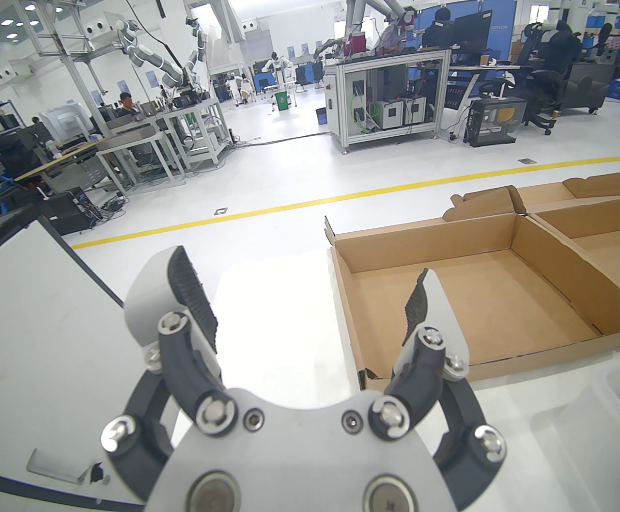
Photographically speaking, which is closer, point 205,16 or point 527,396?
point 527,396

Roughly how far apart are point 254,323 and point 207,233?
1823 mm

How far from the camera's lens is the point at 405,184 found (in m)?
2.06

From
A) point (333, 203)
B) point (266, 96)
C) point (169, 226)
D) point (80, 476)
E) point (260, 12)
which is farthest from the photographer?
point (266, 96)

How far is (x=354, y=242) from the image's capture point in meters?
0.40

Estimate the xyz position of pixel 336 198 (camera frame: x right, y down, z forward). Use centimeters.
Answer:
(31.7, -54.1, 208.3)

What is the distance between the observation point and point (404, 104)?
2605 millimetres

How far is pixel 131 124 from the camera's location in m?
3.14

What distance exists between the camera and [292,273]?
447mm

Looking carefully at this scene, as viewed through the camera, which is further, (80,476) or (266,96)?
(266,96)

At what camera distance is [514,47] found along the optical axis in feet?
9.82

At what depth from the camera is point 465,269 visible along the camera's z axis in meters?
0.38

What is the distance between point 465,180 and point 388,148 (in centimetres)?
108.1

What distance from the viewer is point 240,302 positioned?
417mm

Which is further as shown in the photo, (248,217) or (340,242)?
(248,217)

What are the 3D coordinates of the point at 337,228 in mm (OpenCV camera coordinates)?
(276, -226, 1747)

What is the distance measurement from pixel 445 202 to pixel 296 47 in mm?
6217

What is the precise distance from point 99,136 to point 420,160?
4.28m

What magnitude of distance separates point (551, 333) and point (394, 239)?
0.24m

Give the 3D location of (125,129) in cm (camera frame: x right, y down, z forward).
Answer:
(-255.1, -186.6, 320.7)

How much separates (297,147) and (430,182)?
2094 mm

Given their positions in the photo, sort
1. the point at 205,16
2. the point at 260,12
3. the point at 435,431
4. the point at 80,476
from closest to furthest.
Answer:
the point at 435,431, the point at 80,476, the point at 205,16, the point at 260,12

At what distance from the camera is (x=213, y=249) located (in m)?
1.81
